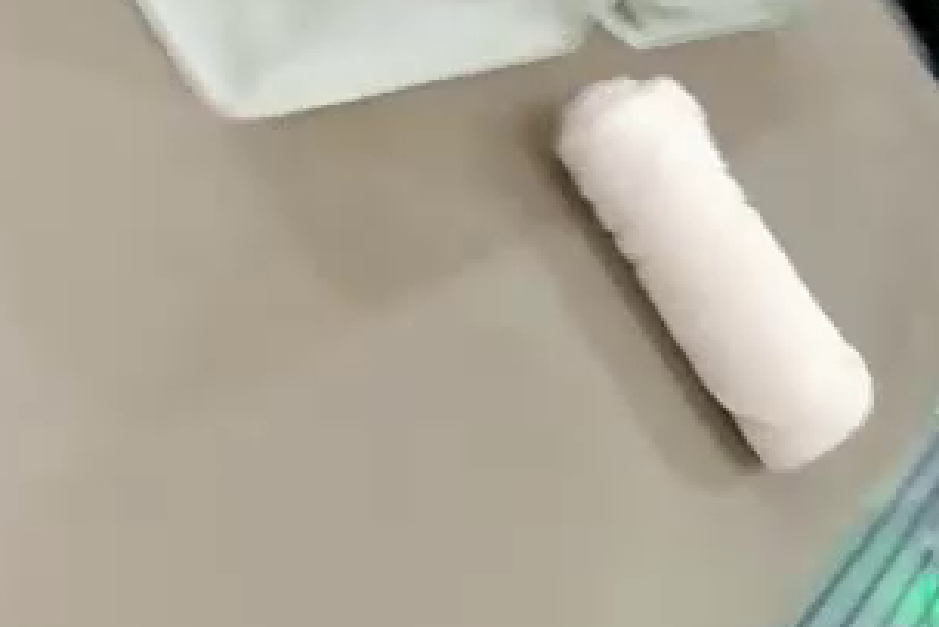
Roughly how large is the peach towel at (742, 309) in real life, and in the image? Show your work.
Physical size: about 21.7 cm
Endpoints: (598, 85), (830, 446)
Apparent size = sqrt((830 - 598)^2 + (446 - 85)^2) = 429 px
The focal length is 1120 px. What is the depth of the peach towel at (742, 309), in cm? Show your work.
Distance from the camera = focal length * physical size / apparent size = 1120 * 21.7 / 429 = 56.7 cm
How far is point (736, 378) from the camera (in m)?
0.554
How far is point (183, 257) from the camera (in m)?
0.392
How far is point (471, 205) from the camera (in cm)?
51.8
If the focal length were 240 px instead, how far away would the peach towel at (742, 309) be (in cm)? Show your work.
Distance from the camera = focal length * physical size / apparent size = 240 * 21.7 / 429 = 12.1 cm
